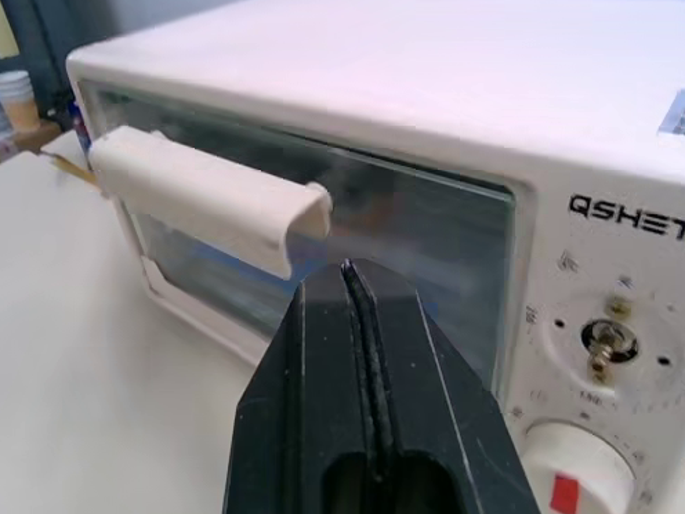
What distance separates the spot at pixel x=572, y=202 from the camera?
About 145mm
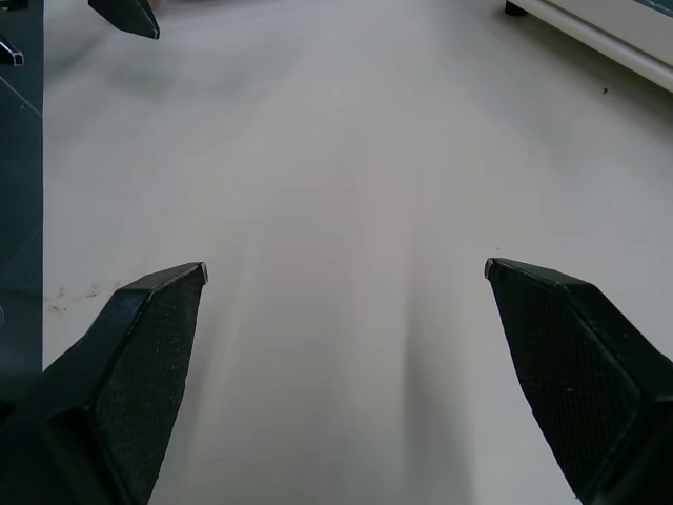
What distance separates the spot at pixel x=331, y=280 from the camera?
About 170mm
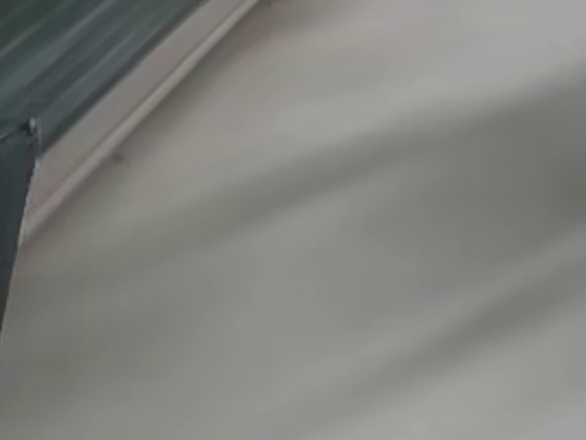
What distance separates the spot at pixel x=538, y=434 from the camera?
About 282mm
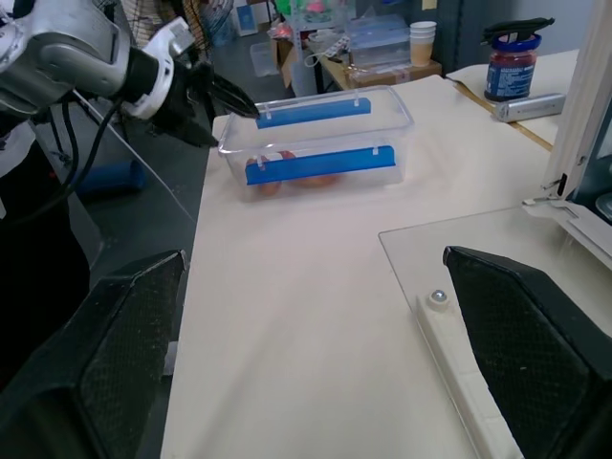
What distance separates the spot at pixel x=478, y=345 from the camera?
About 85mm
